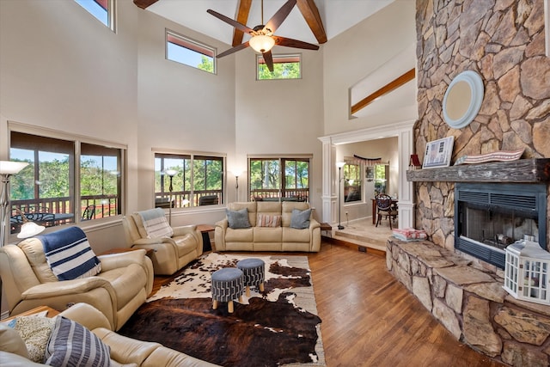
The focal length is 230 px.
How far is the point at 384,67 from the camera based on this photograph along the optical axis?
4754 millimetres

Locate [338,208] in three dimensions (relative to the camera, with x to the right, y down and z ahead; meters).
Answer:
(1.65, 0.65, 5.88)

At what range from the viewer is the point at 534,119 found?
2133mm

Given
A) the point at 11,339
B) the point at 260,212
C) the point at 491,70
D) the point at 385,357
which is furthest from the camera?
the point at 260,212

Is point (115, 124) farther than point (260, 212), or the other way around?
point (260, 212)

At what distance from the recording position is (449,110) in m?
3.12

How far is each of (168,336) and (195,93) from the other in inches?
198

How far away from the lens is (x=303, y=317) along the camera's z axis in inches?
94.5

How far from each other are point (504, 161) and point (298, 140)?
428cm

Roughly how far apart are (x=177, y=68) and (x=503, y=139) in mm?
5912

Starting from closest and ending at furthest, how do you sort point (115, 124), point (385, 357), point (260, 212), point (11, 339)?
point (11, 339) < point (385, 357) < point (115, 124) < point (260, 212)

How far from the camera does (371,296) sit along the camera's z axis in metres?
2.87

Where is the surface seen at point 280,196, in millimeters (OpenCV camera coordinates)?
(155, 358, 6254)

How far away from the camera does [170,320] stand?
2373 millimetres

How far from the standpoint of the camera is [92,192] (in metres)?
3.78

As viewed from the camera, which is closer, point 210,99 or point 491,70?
point 491,70

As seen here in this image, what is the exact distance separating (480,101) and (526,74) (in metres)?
0.46

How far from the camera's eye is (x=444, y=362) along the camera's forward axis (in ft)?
6.06

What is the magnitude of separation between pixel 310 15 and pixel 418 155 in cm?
363

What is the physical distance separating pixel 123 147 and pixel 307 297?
418 centimetres

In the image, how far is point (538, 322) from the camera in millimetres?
1719

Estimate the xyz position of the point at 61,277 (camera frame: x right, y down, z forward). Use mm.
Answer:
(-2021, 887, 2133)

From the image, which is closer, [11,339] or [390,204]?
[11,339]
